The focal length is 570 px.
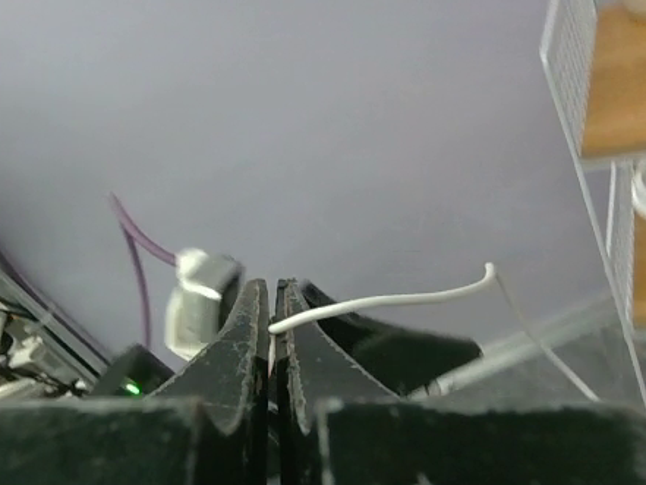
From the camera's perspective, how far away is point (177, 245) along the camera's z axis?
692mm

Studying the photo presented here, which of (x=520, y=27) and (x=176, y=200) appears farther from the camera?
(x=176, y=200)

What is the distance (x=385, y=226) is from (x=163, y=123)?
28.8 centimetres

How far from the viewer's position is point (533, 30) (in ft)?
1.91

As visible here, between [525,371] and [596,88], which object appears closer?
[596,88]

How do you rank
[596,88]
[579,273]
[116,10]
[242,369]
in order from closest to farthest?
[242,369] < [596,88] < [116,10] < [579,273]

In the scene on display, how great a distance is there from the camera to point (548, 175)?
68.4 centimetres

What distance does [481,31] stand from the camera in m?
0.58

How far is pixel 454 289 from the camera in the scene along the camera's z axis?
0.77 metres

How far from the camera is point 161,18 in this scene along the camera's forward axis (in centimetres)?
53.7

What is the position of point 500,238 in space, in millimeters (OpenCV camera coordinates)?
(219, -6, 729)

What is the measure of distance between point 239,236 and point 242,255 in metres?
0.03

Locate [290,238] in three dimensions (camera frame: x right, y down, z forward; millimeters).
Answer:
(-40, -6, 699)

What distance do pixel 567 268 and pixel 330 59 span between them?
423 mm

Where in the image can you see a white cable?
[385, 301]

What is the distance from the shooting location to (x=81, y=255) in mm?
687

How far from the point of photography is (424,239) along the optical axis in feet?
2.36

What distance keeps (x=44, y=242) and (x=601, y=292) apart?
708 mm
